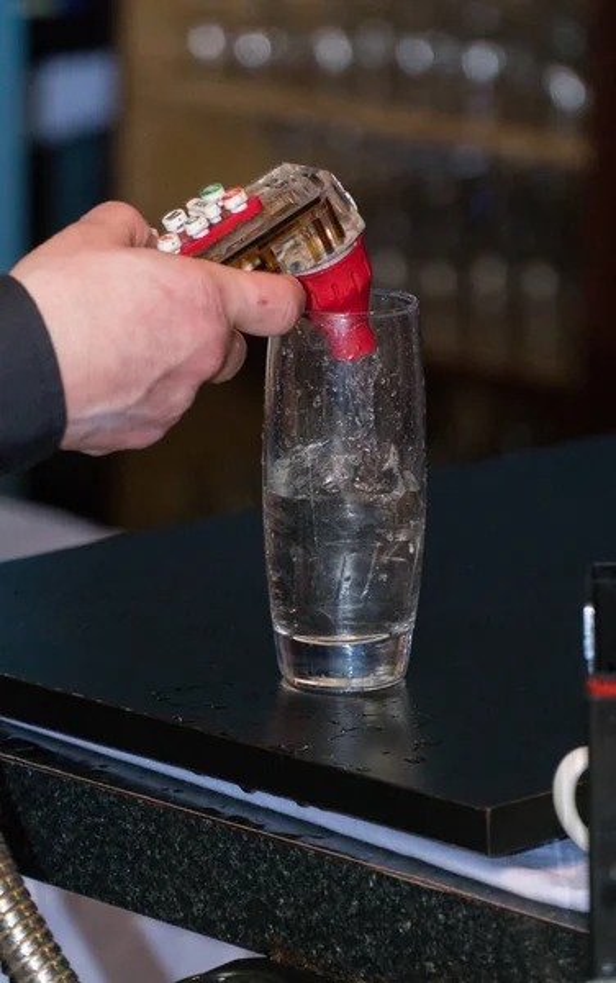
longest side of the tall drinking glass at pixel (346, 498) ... 16.0 cm
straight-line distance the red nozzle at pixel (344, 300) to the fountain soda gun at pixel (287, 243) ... 3.3 cm
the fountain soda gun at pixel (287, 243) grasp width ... 4.5 cm
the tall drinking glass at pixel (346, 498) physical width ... 6.4 cm
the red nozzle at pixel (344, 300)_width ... 2.4 cm
